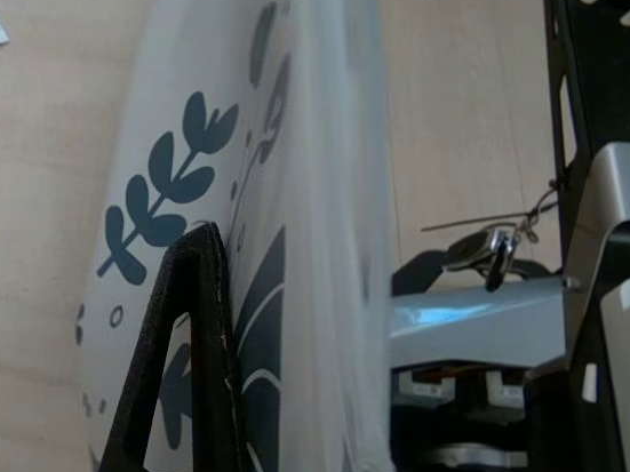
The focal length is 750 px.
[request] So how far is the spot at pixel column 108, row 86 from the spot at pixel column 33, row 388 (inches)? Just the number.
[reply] 4.1
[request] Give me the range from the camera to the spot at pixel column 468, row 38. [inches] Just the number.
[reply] 55.2
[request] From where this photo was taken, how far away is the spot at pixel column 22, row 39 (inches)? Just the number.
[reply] 9.3
